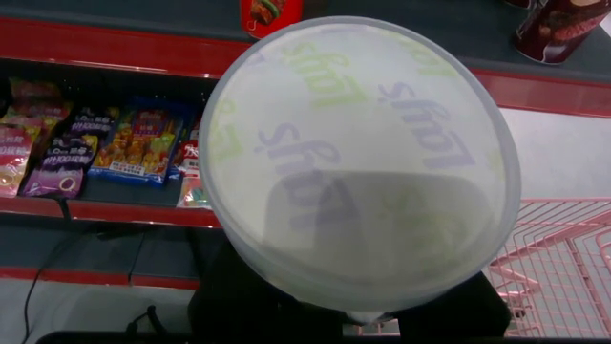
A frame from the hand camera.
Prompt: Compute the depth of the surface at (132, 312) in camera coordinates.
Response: 98.2 cm or so.

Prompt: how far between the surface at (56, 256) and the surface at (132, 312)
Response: About 29.8 cm, straight-line.

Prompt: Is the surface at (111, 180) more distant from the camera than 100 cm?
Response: nope

